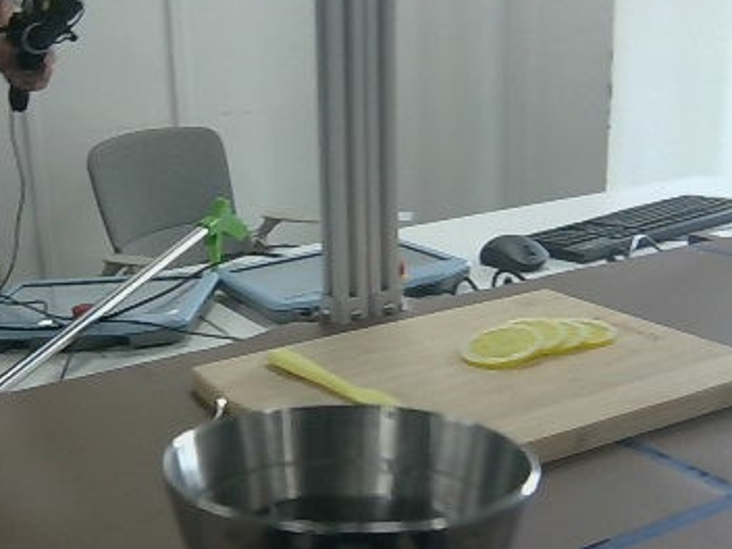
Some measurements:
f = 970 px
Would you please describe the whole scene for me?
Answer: A metal bowl stands in the foreground on a brown table, with a wooden board behind it carrying overlapping lemon-like slices and a yellow-green utensil. A vertical metal post rises behind the board, and a silver rod with a green end reaches in from the left. Further back are a grey chair, blue-grey tablet-like devices, and a black mouse and keyboard on a white surface.
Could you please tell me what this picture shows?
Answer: It shows a work table with a shiny metal bowl in front of a wooden cutting board that holds yellow citrus slices and a yellow-green utensil.
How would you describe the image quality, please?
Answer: The scene is evenly lit, but the image is somewhat soft and lacks fine detail.
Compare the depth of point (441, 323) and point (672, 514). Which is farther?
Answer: Point (441, 323).
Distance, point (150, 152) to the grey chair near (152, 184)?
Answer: 3.0 inches.
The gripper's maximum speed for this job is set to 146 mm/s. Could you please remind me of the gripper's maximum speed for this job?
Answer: 146 mm/s.
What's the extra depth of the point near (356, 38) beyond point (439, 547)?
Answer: 23.5 inches.
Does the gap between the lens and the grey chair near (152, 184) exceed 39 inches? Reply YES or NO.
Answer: YES.
